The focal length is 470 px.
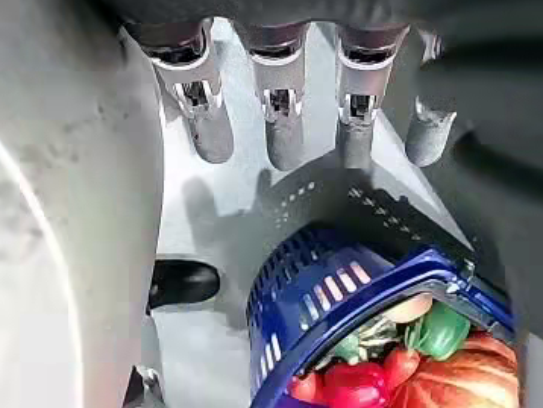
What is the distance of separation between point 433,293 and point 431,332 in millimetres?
127

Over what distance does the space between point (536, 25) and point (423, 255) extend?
0.31m

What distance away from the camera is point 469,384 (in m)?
0.46

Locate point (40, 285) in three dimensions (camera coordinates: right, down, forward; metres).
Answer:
(-0.036, 0.013, 0.078)

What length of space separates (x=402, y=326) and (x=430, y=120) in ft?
1.27

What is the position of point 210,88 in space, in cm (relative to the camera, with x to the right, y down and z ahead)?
(-1.8, -3.5, 15.8)

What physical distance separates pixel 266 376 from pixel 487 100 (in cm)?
37.9

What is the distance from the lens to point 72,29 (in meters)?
0.09

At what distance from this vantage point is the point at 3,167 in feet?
0.23

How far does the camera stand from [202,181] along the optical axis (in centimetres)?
56.8

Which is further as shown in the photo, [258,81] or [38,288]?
[258,81]

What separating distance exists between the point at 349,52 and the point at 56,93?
9.9cm

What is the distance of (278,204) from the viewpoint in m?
0.59

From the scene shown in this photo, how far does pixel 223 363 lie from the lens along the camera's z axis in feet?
2.13

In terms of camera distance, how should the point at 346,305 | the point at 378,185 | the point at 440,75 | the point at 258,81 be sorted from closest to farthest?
the point at 440,75 → the point at 258,81 → the point at 346,305 → the point at 378,185

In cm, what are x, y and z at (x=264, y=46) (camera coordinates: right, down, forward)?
(-0.1, -4.6, 14.9)

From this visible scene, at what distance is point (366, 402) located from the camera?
0.50 m

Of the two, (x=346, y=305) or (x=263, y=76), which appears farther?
(x=346, y=305)

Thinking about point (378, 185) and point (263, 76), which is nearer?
point (263, 76)

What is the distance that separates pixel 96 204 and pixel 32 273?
19mm

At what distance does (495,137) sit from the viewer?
0.201 feet

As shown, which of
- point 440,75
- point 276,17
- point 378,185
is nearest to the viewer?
point 440,75

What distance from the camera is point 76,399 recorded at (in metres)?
0.09
